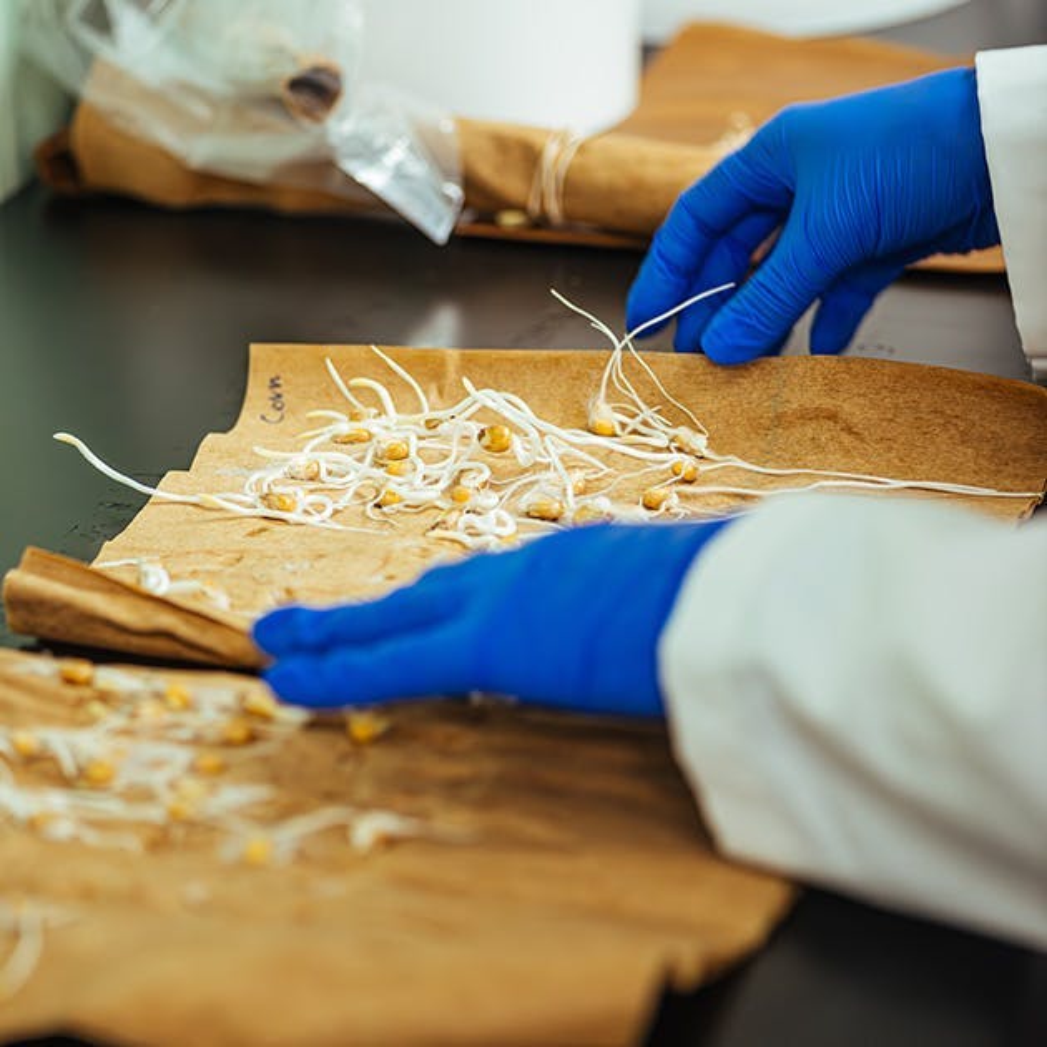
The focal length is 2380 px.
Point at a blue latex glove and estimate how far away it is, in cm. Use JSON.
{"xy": [501, 627], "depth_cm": 84.3}
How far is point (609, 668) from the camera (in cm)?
84.2
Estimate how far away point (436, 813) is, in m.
0.85
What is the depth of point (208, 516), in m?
1.05
